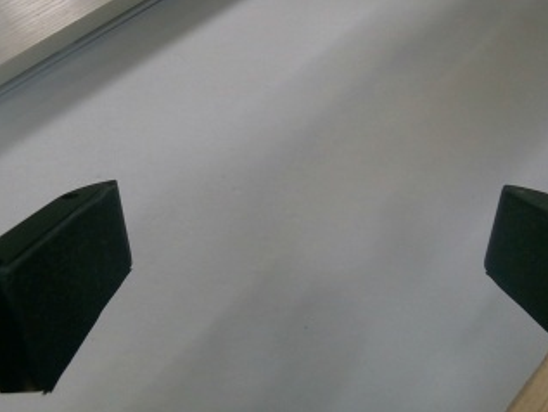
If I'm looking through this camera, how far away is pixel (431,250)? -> ~141 millimetres
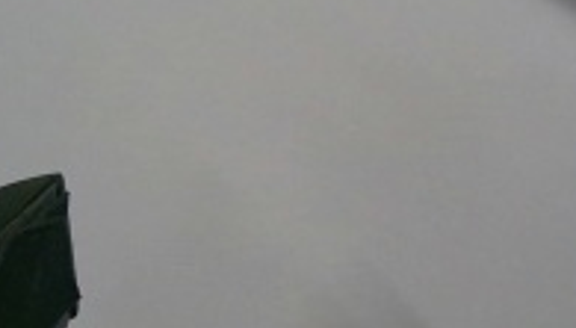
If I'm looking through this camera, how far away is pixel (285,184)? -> ~170 millimetres
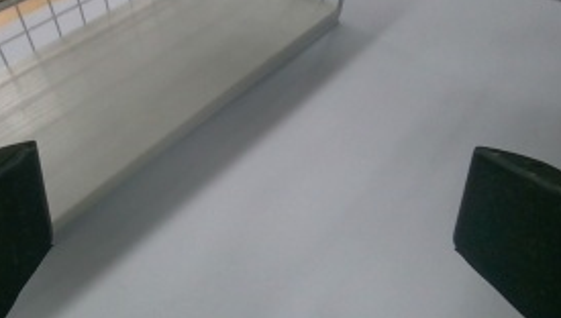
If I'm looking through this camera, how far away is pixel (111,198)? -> ~266 millimetres
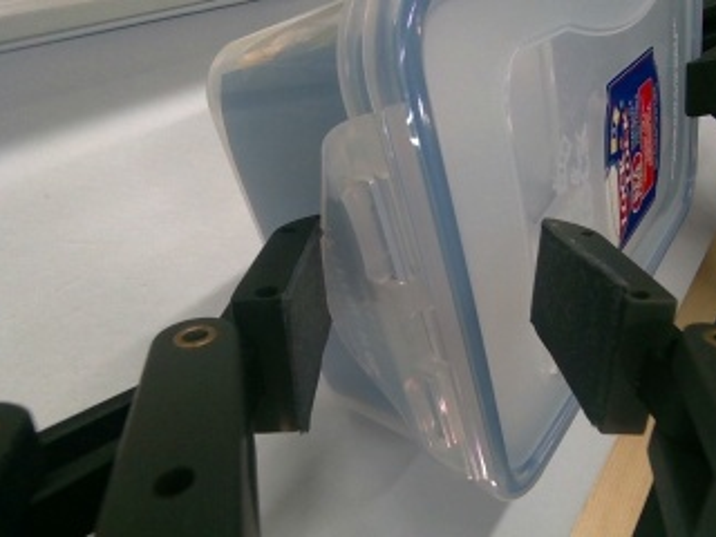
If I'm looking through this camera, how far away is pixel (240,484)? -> ~50 millimetres
